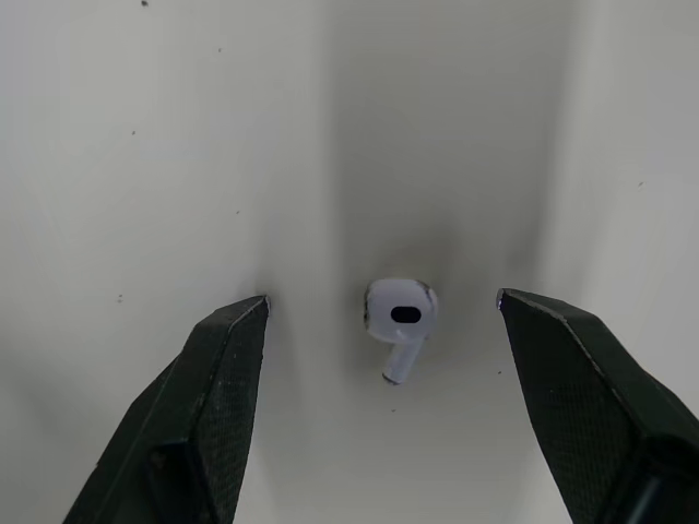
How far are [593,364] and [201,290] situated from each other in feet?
0.27

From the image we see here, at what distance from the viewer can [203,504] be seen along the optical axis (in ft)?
0.21

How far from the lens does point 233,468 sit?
2.87 inches

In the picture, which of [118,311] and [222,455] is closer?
[222,455]

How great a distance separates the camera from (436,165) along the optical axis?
9.2 centimetres

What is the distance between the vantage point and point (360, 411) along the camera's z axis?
4.55 inches

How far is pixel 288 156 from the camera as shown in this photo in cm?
9.0

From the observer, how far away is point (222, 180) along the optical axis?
9.1 cm

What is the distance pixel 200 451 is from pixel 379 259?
5.6 centimetres

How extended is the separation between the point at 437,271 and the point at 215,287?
0.05 meters

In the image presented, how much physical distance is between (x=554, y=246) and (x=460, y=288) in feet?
0.08

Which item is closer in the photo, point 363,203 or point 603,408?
point 603,408

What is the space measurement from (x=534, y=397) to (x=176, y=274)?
0.08m

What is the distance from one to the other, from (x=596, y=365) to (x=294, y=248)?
6.4cm

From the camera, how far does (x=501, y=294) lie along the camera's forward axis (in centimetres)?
9.9

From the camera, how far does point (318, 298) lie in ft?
0.34

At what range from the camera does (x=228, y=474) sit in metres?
0.07

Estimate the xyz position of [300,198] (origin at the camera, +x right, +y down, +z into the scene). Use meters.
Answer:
(-0.011, -0.014, 0.094)

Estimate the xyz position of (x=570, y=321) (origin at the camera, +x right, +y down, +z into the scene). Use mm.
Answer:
(39, 10, 75)

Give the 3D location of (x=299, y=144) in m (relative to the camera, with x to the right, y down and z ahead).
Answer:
(-0.011, -0.025, 0.089)
